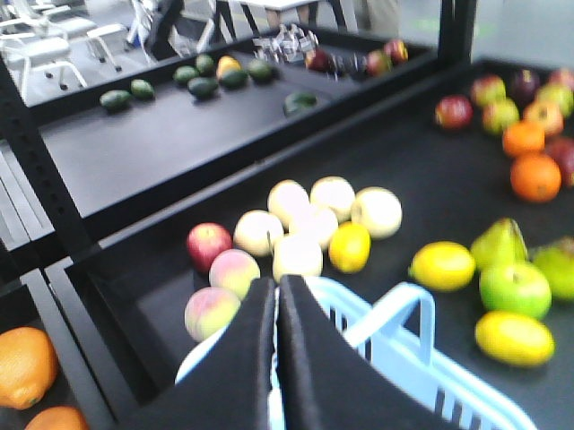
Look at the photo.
Q1. The surface at (385, 64) vs the surface at (100, 263): is the first one farther from the camera?
A1. yes

Q2. Of the surface at (159, 72) and the surface at (67, 200), is the latter farther from the camera?
A2. no

Q3. the depth at the surface at (317, 151)? Measure in millimetres. Leave out the unit.
A3. 933

Q4. camera to the surface at (370, 40) distance pls
Measure in millimetres. Leave out the unit.
A4. 1476

Q5. How far does the surface at (159, 72) sit from the surface at (317, 151)? Measure in millimetres. Leave out the unit.
A5. 804

Q6. Camera distance of the surface at (54, 167)? Measure in millimetres. Leave out the unit.
A6. 653

